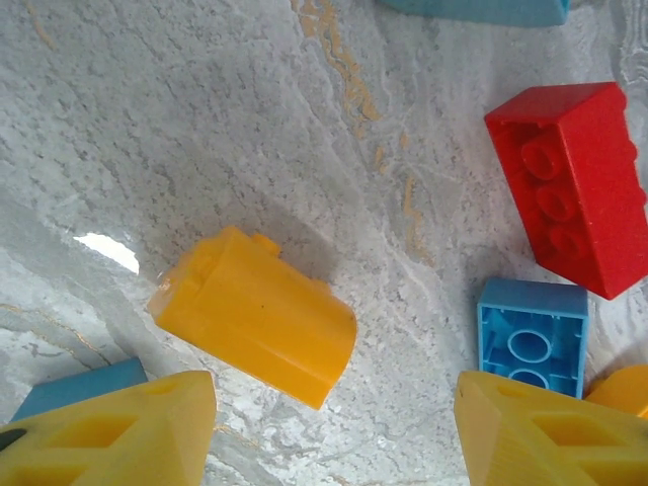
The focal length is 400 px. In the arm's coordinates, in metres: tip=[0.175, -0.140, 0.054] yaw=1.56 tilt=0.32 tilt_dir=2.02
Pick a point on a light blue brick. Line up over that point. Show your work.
Light blue brick: pixel (513, 17)
Spot straight below the gripper: (320, 361)
Error right in the picture ≈ 0.063 m
Error up in the picture ≈ 0.088 m
Picture right, in the arm's axes = (cos(yaw), sin(yaw)) = (cos(1.56), sin(1.56)) = (0.011, 1.000)
Picture up, in the arm's axes = (-sin(yaw), cos(yaw)) = (-1.000, 0.011)
Move = error right × picture right + error up × picture up = 0.063 × (0.011, 1.000) + 0.088 × (-1.000, 0.011) = (-0.087, 0.064) m
New position = tip + move = (0.175, -0.140) + (-0.087, 0.064) = (0.088, -0.076) m
Length of the move = √((-0.087)² + 0.064²) = 0.108 m
Already lined up (within 0.02 m)? 0.108 ≥ 0.02, so no
